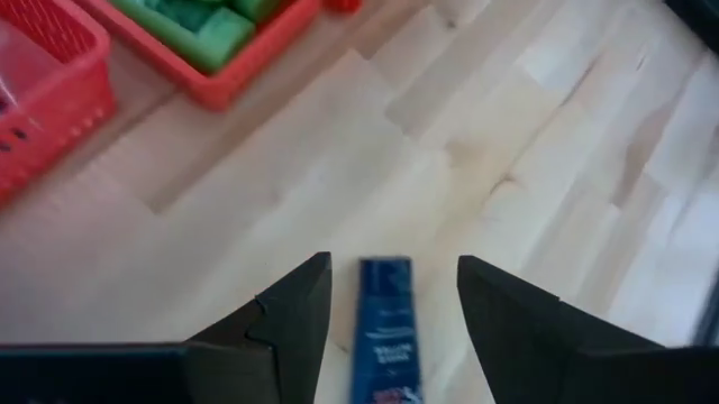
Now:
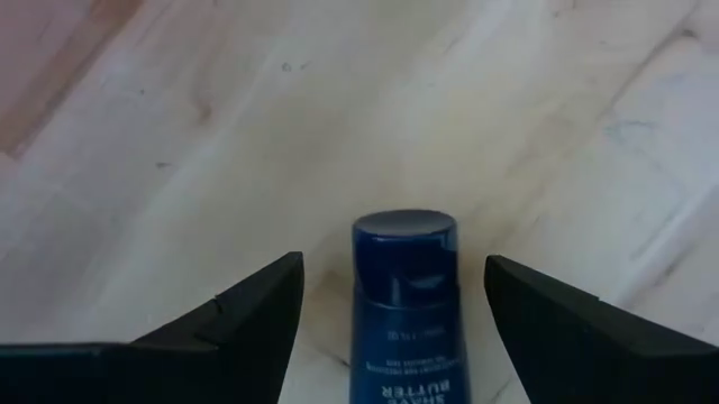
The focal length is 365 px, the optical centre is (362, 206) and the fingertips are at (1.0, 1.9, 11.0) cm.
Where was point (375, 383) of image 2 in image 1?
[370, 344]
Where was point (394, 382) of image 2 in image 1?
[381, 343]
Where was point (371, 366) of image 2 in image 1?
[368, 333]
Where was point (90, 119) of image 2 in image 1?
[211, 194]
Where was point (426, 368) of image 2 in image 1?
[399, 334]
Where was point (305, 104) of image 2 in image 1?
[329, 197]
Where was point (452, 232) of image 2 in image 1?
[410, 263]
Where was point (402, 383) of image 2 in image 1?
[385, 343]
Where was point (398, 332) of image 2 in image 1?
[384, 311]
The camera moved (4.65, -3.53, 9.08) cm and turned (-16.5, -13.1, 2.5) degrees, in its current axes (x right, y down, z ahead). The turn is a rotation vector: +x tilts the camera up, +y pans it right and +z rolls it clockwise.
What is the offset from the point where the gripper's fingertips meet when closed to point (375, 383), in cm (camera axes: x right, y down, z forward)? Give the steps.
Match in image 1: (370, 344)
Lens distortion: small
Corrected for the turn = (370, 344) rotated by (16.5, 13.1, -2.5) degrees = (456, 233)
Disparity in y = 233 - 383 = -150 px
Pixels from centre = 233 - 206 = 27 px
Depth = (focal length * move down - pixels from centre * move ahead) / disparity = (365 * (-3.53) - 27 * 9.08) / (-150) = (-1288.45 - 245.16) / (-150) = -1533.61 / (-150) = 10.2 cm
Right of the camera = (x - centre x) * depth / focal length = (375 - 362) * 10.2 / 365 = 0.4 cm
Down from the camera = (y - centre y) * depth / focal length = (383 - 206) * 10.2 / 365 = 4.9 cm
From the fingertips = (right, down, depth) - fingertips = (0.4, 4.9, 10.2) - (1.0, 1.9, 11.0) = (-0.6, 3.0, -0.8) cm
Between the fingers? no
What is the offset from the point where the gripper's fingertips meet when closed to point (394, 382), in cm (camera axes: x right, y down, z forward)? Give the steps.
Match in image 1: (381, 343)
Lens distortion: small
Corrected for the turn = (381, 343) rotated by (16.5, 13.1, -2.5) degrees = (467, 232)
Disparity in y = 232 - 382 = -150 px
Pixels from centre = 232 - 206 = 26 px
Depth = (focal length * move down - pixels from centre * move ahead) / disparity = (365 * (-3.53) - 26 * 9.08) / (-150) = (-1288.45 - 236.08) / (-150) = -1524.53 / (-150) = 10.2 cm
Right of the camera = (x - centre x) * depth / focal length = (394 - 362) * 10.2 / 365 = 0.9 cm
Down from the camera = (y - centre y) * depth / focal length = (382 - 206) * 10.2 / 365 = 4.9 cm
From the fingertips = (right, down, depth) - fingertips = (0.9, 4.9, 10.2) - (1.0, 1.9, 11.0) = (-0.1, 3.0, -0.8) cm
Between the fingers? no
